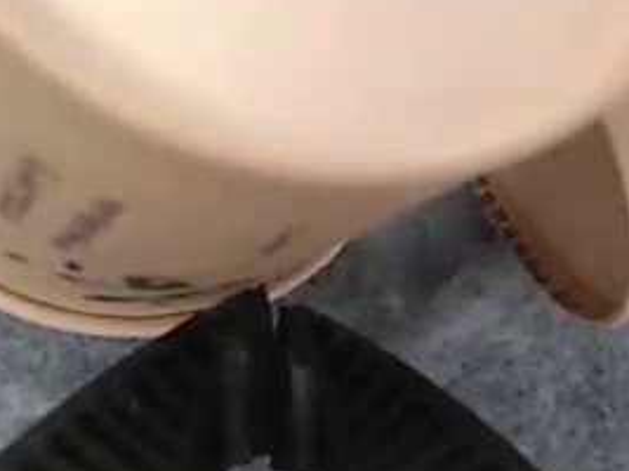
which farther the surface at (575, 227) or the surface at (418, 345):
surface at (418, 345)
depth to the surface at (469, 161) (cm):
7
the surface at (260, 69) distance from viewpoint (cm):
6
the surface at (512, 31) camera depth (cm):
7
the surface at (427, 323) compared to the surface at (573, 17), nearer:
surface at (573, 17)
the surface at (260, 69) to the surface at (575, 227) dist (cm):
7
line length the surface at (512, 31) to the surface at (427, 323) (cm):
9
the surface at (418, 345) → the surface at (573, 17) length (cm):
9
